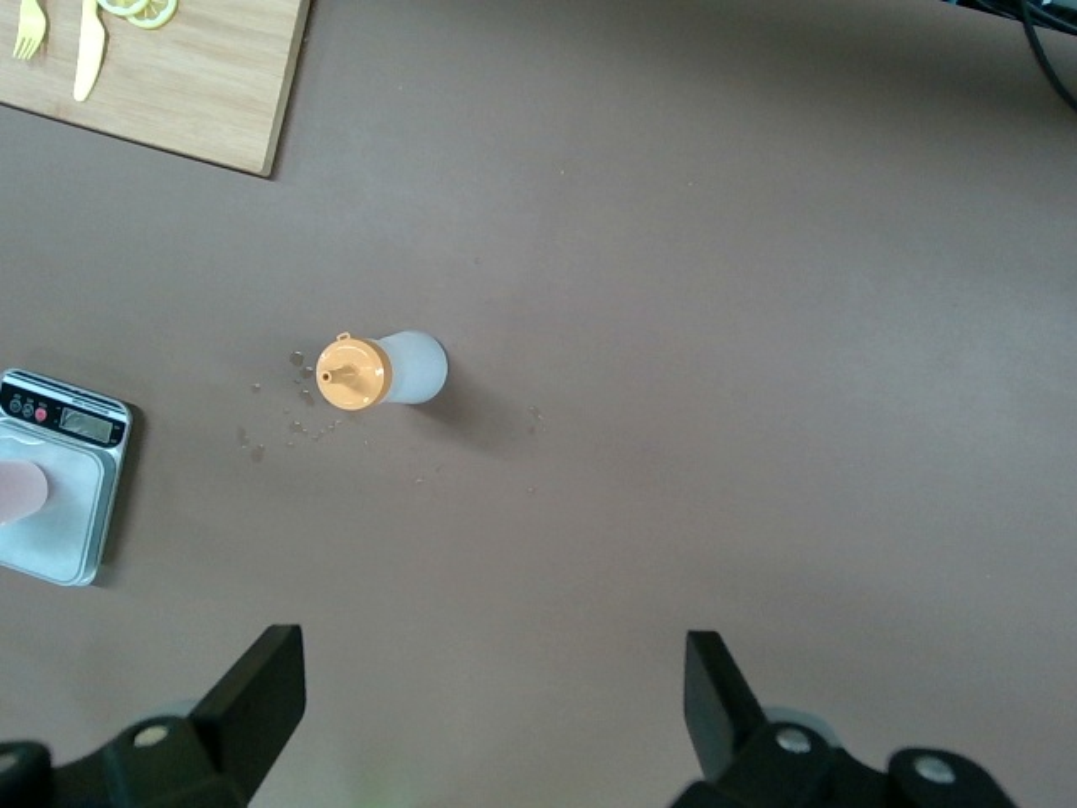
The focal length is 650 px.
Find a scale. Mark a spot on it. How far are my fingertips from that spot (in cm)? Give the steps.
Where the fingertips would meet: pixel (500, 644), depth ≈ 16.4 cm
Scale: pixel (64, 428), depth ≈ 66.0 cm
Ahead = object depth - fingertip depth = 66.0 - 16.4 = 49.6 cm
Right of the fingertips ≈ -47.9 cm
Down from the fingertips ≈ -3.8 cm
Distance = sqrt(ahead^2 + right^2 + down^2) = sqrt(49.6^2 + (-47.9)^2 + (-3.8)^2) = 69.1 cm
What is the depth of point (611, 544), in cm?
63.8
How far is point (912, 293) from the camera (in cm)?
58.9
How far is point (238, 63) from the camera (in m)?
0.61
